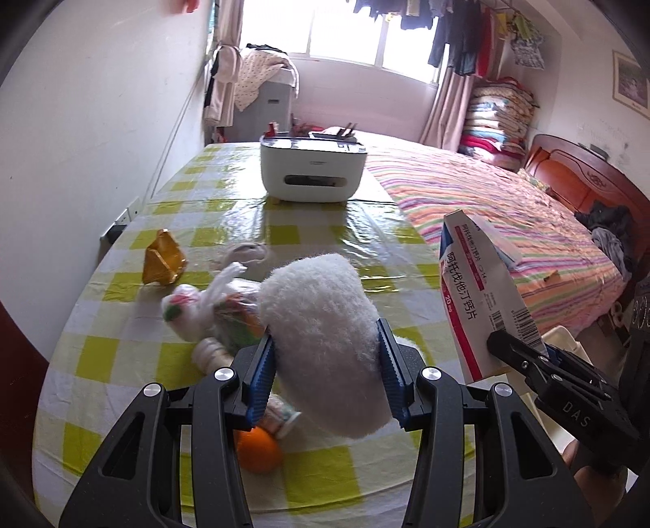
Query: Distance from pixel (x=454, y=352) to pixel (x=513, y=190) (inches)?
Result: Approximately 50.3 inches.
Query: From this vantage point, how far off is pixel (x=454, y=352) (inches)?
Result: That's 9.8 inches.
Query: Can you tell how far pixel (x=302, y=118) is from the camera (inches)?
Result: 89.2 inches or so.
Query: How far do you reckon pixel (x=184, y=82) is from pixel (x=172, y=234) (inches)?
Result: Approximately 41.7 inches.
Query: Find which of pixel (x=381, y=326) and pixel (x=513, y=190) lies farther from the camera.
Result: The more distant is pixel (x=513, y=190).
